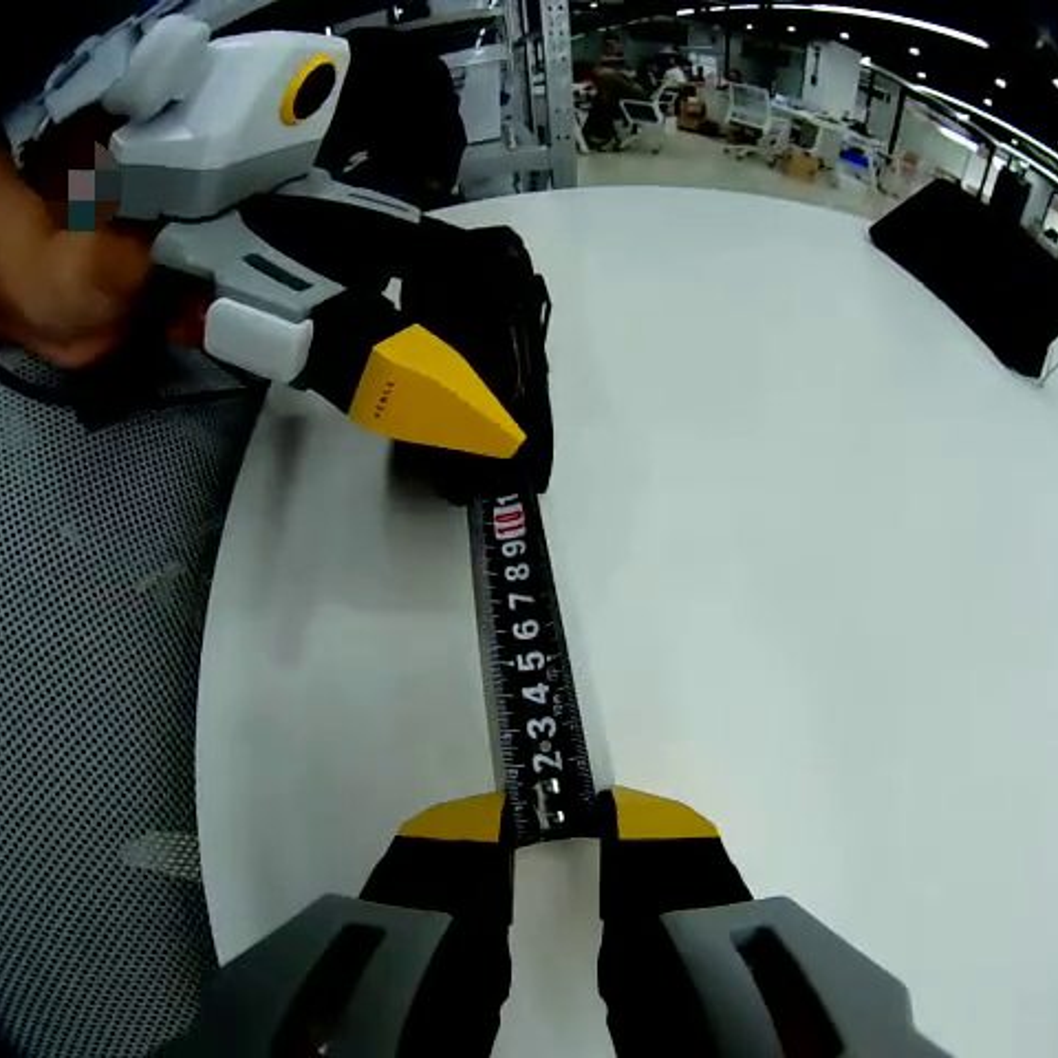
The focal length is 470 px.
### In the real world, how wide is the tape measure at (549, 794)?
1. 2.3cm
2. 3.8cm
1

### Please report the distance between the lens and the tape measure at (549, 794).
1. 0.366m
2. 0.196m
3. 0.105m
3

